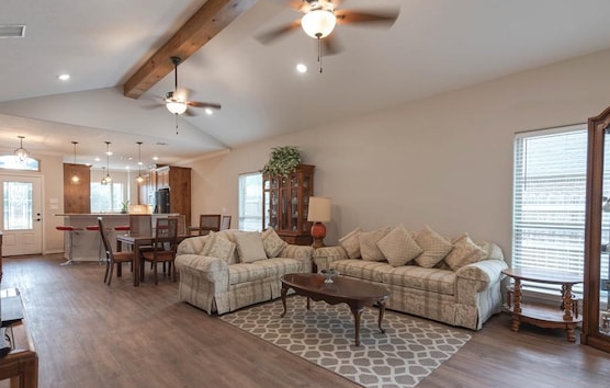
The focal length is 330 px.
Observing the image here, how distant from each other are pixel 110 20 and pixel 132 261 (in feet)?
12.1

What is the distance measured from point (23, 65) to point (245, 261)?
11.9 feet

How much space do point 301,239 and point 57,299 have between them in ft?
12.0

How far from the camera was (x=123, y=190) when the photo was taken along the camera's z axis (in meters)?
12.2

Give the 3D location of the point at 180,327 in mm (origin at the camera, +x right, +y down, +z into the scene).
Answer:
(-1327, 1424, 3456)

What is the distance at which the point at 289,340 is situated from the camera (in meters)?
3.08

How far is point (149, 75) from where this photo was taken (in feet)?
16.5

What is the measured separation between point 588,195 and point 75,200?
437 inches

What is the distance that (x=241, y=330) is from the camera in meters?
3.35

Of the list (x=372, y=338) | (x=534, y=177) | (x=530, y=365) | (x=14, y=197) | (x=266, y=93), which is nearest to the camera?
(x=530, y=365)

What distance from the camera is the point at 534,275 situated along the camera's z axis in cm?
331

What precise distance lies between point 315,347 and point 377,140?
3451 mm

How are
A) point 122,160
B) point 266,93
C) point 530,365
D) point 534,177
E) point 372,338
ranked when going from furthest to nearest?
point 122,160 → point 266,93 → point 534,177 → point 372,338 → point 530,365

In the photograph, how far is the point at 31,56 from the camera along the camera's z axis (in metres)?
3.82

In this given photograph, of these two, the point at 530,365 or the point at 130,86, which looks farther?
the point at 130,86

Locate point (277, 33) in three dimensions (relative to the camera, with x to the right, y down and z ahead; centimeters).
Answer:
(-24, -140, 288)

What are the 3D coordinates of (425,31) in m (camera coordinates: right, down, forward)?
(1.31, -1.77, 3.57)

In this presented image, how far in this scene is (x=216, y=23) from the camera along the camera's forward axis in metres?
3.61

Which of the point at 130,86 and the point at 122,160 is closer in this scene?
the point at 130,86

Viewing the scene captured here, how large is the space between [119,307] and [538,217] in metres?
5.23

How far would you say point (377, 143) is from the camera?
529cm

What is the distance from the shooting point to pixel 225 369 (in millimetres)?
2547
